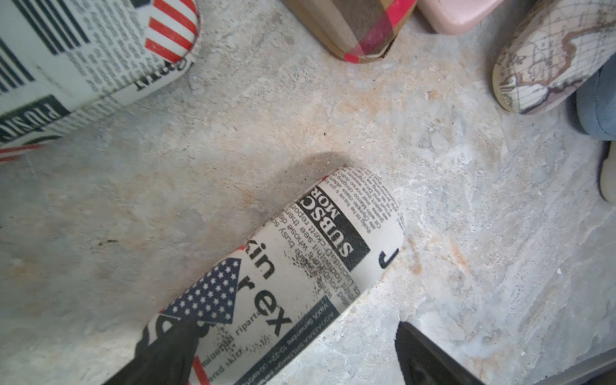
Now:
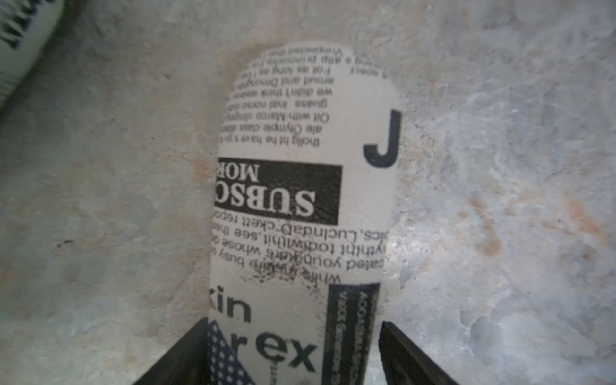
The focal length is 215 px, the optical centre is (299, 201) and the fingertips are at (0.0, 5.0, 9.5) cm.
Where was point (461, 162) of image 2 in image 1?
[404, 216]
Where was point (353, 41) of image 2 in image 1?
[355, 137]
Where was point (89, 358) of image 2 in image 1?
[98, 358]
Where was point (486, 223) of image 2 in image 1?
[415, 254]
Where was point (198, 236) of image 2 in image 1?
[234, 247]
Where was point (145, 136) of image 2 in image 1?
[208, 165]
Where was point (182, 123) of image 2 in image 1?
[239, 162]
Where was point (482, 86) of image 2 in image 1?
[416, 176]
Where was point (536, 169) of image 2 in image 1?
[438, 225]
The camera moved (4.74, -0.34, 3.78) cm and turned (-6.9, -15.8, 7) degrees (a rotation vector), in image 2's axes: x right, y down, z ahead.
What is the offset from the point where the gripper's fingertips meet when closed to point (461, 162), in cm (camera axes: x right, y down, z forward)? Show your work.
In image 1: (404, 216)
Lens distortion: small
Without the rotation = (404, 216) rotated by (6.9, 15.8, -7) degrees = (491, 171)
Shift in x = 491 - 461 = 30 px
Pixels from centre = 491 - 299 = 192 px
Depth = (focal length * move right - pixels from centre * move ahead) / shift = (215 * 4.74 - 192 * 3.78) / 30 = (1019.1 - 725.76) / 30 = 293.34 / 30 = 9.8 cm
Right of the camera = (x - centre x) * depth / focal length = (461 - 299) * 9.8 / 215 = 7.4 cm
Down from the camera = (y - centre y) * depth / focal length = (162 - 201) * 9.8 / 215 = -1.8 cm
Offset = (right, down, depth) - fingertips = (7.4, -1.8, 9.8) - (0.0, 5.0, 9.5) = (7.4, -6.8, 0.3) cm
Between the fingers? no
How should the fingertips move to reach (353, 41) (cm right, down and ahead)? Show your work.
In image 1: (355, 137)
Lens distortion: small
Without the rotation = (355, 137) rotated by (6.9, 15.8, -7) degrees = (418, 86)
Shift in x = 418 - 353 = 65 px
Pixels from centre = 418 - 299 = 119 px
Depth = (focal length * move right - pixels from centre * move ahead) / shift = (215 * 4.74 - 119 * 3.78) / 65 = (1019.1 - 449.82) / 65 = 569.28 / 65 = 8.8 cm
Right of the camera ≈ 2.2 cm
Down from the camera ≈ -6.1 cm
Offset = (right, down, depth) - fingertips = (2.2, -6.1, 8.8) - (0.0, 5.0, 9.5) = (2.2, -11.1, -0.7) cm
Between the fingers? no
